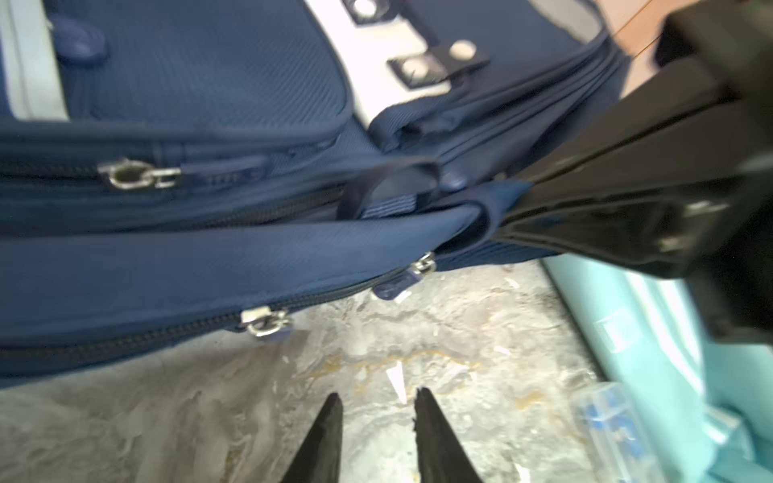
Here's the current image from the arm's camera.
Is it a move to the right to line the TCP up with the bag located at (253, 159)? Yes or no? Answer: No
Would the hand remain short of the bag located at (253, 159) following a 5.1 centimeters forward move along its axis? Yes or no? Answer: No
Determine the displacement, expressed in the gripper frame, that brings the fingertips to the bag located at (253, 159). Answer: Left: 4.1 centimeters, then up: 7.2 centimeters, then forward: 3.2 centimeters
